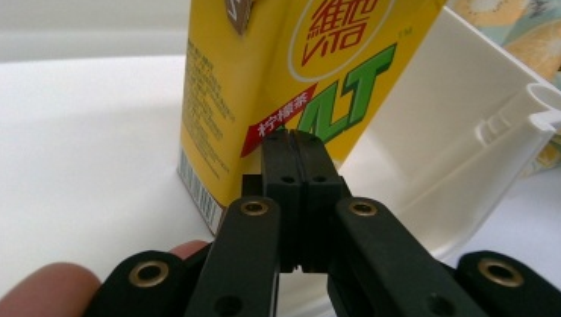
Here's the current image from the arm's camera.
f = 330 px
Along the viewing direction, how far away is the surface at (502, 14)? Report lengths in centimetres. 21.7 centimetres.
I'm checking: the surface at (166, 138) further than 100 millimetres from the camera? Yep.
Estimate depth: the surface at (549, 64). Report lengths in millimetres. 182 millimetres.
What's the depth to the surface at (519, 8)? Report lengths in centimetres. 21.9 centimetres.
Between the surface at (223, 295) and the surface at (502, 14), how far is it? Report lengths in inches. 10.0 inches.
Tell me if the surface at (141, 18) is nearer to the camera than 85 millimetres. Nope.
